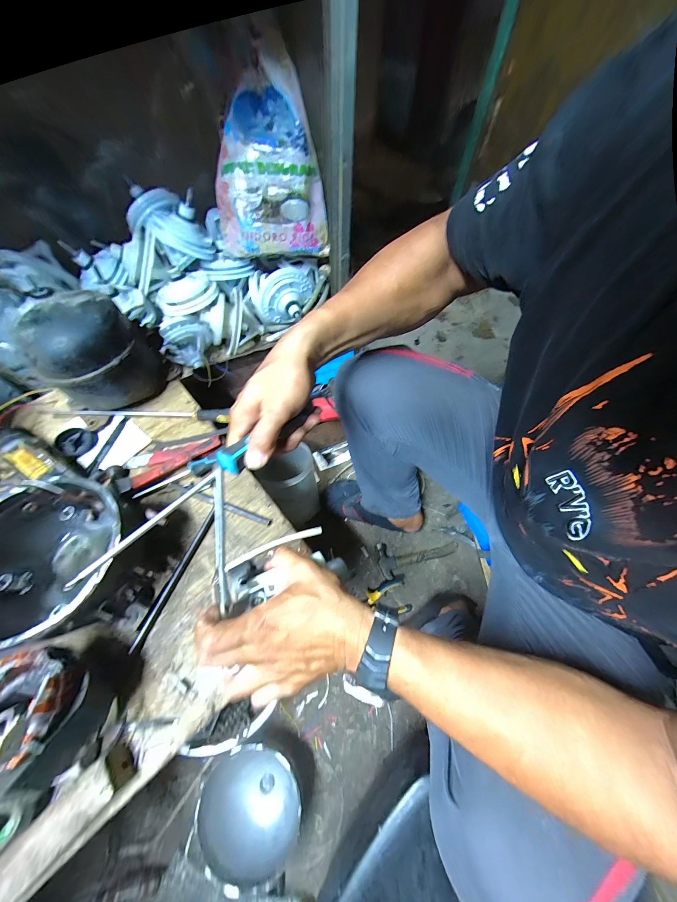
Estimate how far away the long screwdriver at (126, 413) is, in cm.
53.4
